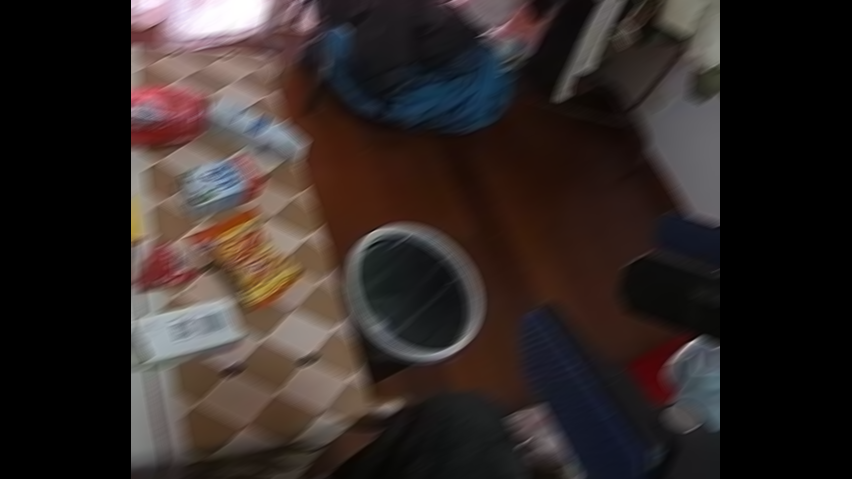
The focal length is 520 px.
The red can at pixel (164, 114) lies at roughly 21.0 inches from the camera.
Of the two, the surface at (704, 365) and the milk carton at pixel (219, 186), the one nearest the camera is the milk carton at pixel (219, 186).
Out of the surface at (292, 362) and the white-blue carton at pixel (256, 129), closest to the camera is the surface at (292, 362).
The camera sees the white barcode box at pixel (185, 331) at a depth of 17.6 inches.
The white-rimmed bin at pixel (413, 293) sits 40.2 inches from the camera.
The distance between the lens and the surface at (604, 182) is 74.0 inches.
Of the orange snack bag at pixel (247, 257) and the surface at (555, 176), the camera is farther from the surface at (555, 176).
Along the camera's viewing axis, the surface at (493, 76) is 55.8 inches out.
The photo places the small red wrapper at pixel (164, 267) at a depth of 18.6 inches.
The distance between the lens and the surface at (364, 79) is 50.5 inches.
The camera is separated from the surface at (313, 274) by 23.2 inches.
